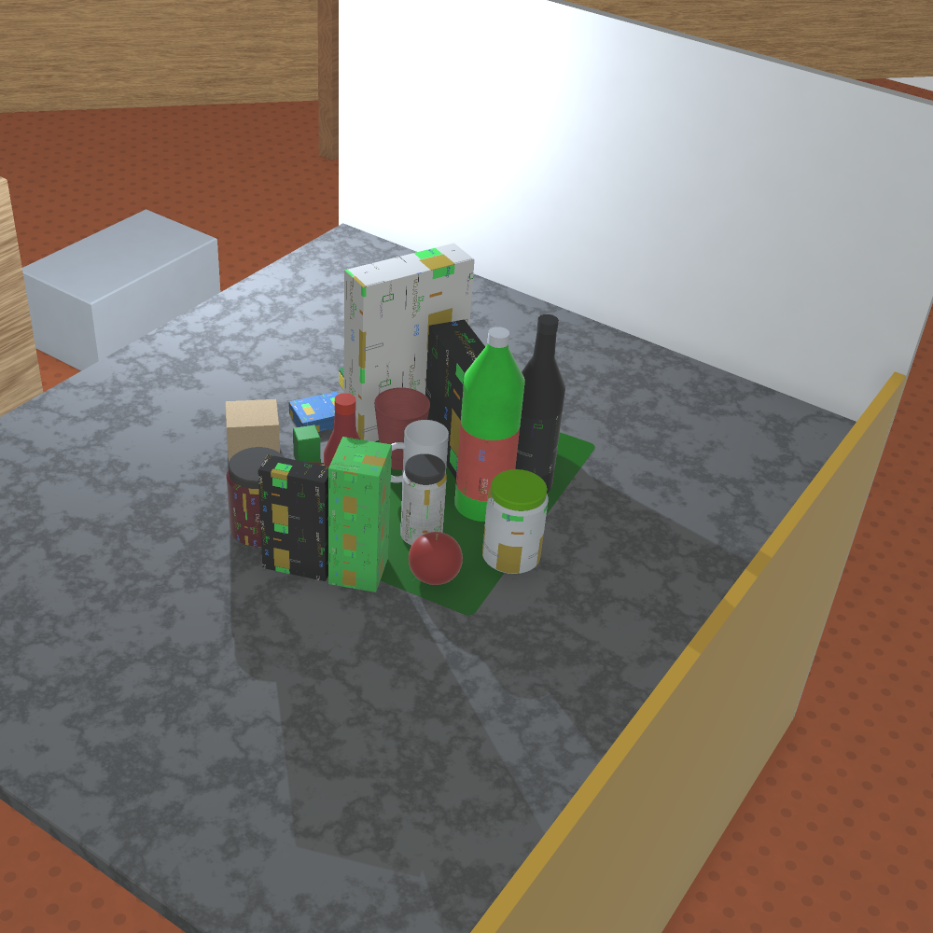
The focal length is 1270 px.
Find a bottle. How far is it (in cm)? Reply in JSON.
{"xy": [541, 405], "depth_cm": 187.8}
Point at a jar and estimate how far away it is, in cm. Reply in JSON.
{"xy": [423, 496], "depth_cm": 180.8}
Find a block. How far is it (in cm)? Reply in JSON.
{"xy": [307, 444], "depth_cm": 198.2}
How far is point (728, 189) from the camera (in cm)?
213.2
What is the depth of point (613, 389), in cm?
224.1
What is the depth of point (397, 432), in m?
1.961
